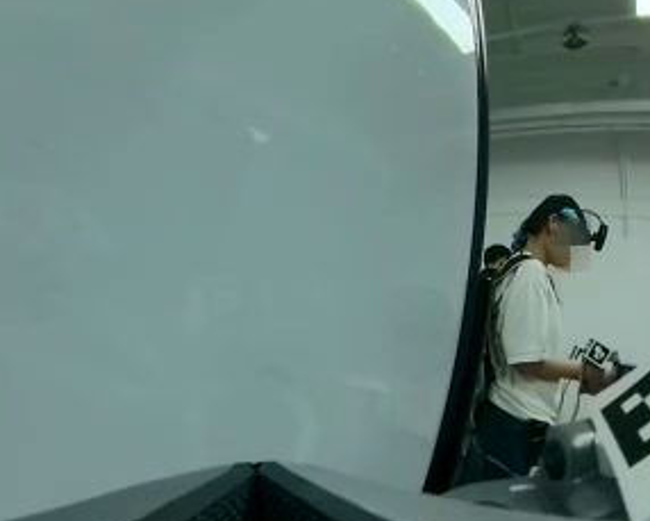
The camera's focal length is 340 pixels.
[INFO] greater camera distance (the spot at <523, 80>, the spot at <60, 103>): the spot at <523, 80>
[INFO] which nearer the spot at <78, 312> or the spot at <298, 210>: the spot at <78, 312>
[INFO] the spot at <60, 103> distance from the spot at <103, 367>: 3.2 inches
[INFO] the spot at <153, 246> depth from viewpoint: 3.9 inches
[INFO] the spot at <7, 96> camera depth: 2.5 inches
